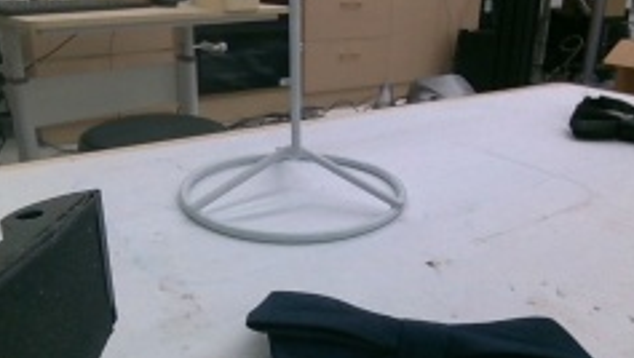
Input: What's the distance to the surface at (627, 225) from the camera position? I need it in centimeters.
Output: Approximately 32.6 centimeters
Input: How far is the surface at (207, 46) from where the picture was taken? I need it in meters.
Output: Approximately 2.086 meters
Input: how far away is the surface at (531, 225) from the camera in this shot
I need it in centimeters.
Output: Approximately 32.3 centimeters
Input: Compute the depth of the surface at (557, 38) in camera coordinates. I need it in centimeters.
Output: Approximately 356.8 centimeters
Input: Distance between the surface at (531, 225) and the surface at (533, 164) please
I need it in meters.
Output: Approximately 0.115 meters
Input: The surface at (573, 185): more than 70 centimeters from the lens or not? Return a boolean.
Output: False
